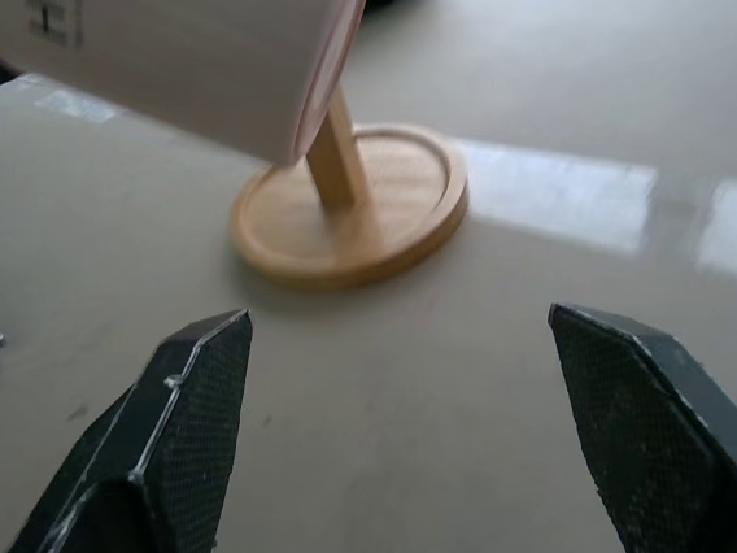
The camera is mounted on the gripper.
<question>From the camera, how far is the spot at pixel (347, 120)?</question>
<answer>I'd estimate 22.8 centimeters.</answer>
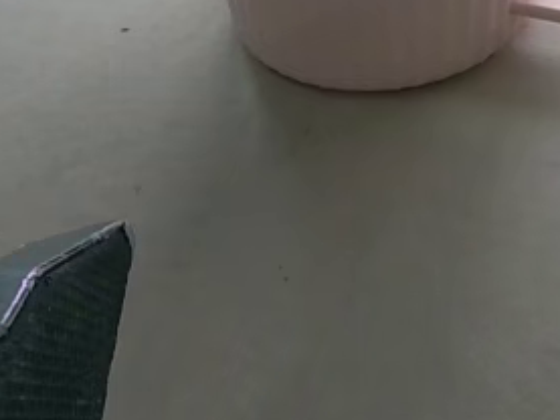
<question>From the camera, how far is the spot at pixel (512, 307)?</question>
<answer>I'd estimate 13.3 centimeters.</answer>
